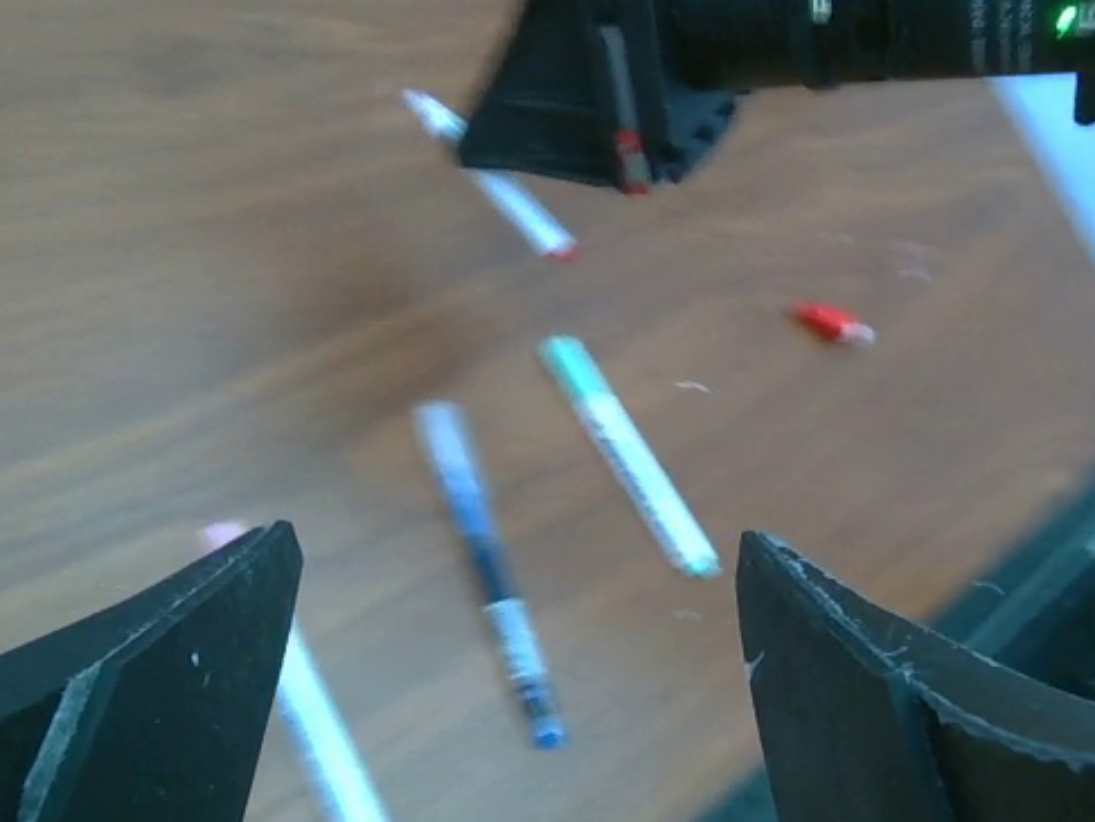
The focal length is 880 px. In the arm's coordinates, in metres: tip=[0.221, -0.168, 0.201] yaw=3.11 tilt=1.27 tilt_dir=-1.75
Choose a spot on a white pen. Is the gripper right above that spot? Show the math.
White pen: at (564, 244)
Spot straight below the gripper: (300, 663)
Gap right in the picture ≈ 0.102 m
Gap up in the picture ≈ 0.197 m
Picture right, in the arm's axes = (cos(yaw), sin(yaw)) = (cos(3.11), sin(3.11)) = (-1.000, 0.032)
Picture up, in the arm's axes = (-sin(yaw), cos(yaw)) = (-0.032, -1.000)
Move = gap right * picture right + gap up * picture up = 0.102 * (-1.000, 0.032) + 0.197 * (-0.032, -1.000) = (-0.108, -0.194) m
Goal = tip + move = (0.221, -0.168) + (-0.108, -0.194) = (0.113, -0.362) m
Distance to move = sqrt((-0.108)^2 + (-0.194)^2) = 0.222 m
Lined up (within 0.02 m)? 0.222 >= 0.02, so no
